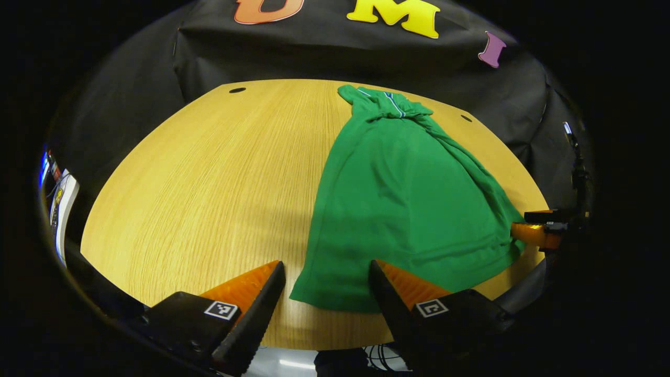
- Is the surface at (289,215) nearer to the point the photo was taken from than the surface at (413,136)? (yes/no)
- yes
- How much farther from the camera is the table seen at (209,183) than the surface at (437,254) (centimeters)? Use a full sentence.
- Along the optical axis, the table seen at (209,183) is offset behind the surface at (437,254) by 3 cm.
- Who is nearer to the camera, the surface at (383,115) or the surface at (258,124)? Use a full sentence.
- Between the surface at (258,124) and the surface at (383,115), the nearer to the camera turns out to be the surface at (258,124).
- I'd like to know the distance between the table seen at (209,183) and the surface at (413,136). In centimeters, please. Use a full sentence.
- Going straight from the table seen at (209,183) to the surface at (413,136) covers 31 cm.
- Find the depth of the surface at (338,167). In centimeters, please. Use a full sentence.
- Looking through the camera, the surface at (338,167) is about 18 cm away.
